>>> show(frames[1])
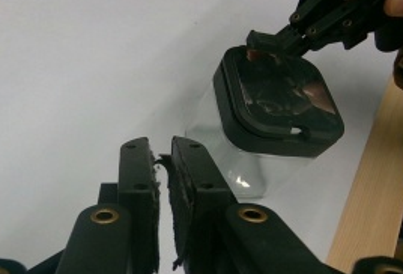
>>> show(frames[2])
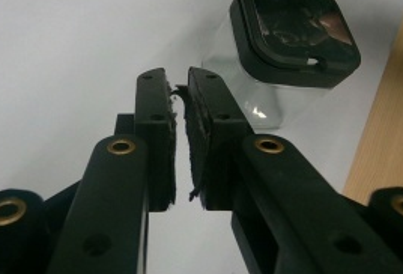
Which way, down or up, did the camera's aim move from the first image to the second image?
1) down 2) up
1
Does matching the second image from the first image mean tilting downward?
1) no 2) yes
2
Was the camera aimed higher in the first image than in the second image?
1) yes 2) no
1
